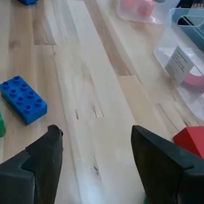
**Question:** How far into the scene is the blue block @ x=22, y=99, counting from the camera, in centimeters? Number only.
**Answer:** 23.0

**Question:** In gripper-forward terms, how far away is the red block @ x=197, y=143 from the tips, in centimeters? Number only.
**Answer:** 9.2

**Question:** In the image, to point at the red block @ x=197, y=143, up or down for the end effector?
**Answer:** down

**Question:** Estimate how far the red block @ x=197, y=143 sits to the left or right of the gripper tips. (Unit: centimeters) Number only. Use signs: + is left.
**Answer:** -13.1

